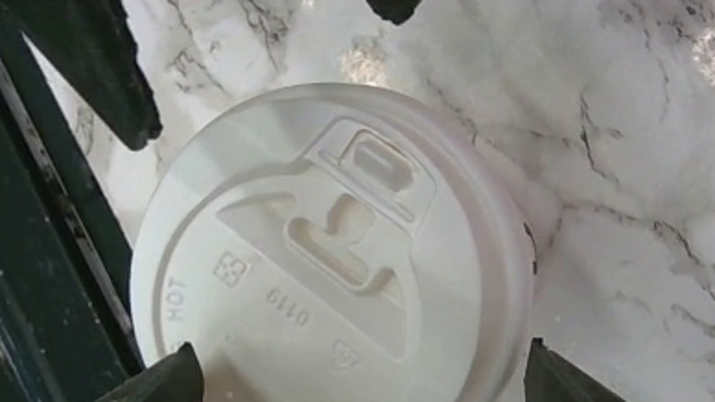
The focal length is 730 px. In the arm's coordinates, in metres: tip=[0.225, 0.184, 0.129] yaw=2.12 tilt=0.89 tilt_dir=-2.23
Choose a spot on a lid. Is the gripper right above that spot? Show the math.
Lid: pixel (332, 312)
Where the gripper would land: (360, 370)
Offset right in the image ≈ -0.003 m
Offset up in the image ≈ 0.012 m
Image right, in the arm's axes = (cos(yaw), sin(yaw)) = (cos(2.12), sin(2.12)) = (-0.522, 0.853)
Image up, in the arm's axes = (-sin(yaw), cos(yaw)) = (-0.853, -0.522)
Move = offset right × image right + offset up × image up = -0.003 × (-0.522, 0.853) + 0.012 × (-0.853, -0.522) = (-0.009, -0.009) m
New position = tip + move = (0.225, 0.184) + (-0.009, -0.009) = (0.216, 0.175) m
Distance to move = √((-0.009)² + (-0.009)²) = 0.013 m
Lined up (within 0.02 m)? 0.013 < 0.02, so yes
